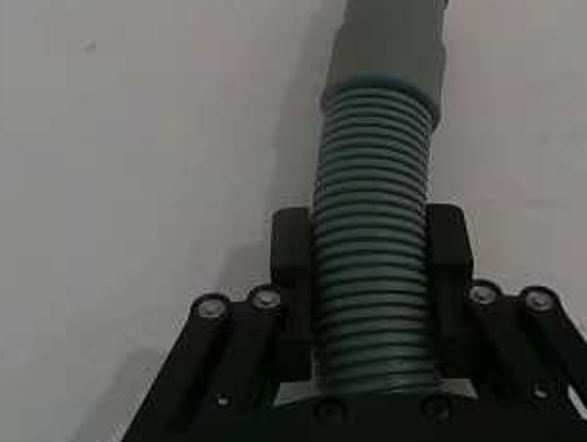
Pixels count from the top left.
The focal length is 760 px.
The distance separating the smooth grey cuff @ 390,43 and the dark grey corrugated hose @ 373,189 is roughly 32 millimetres.
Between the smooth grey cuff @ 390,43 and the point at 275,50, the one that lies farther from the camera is the point at 275,50.
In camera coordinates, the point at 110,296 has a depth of 151 millimetres.
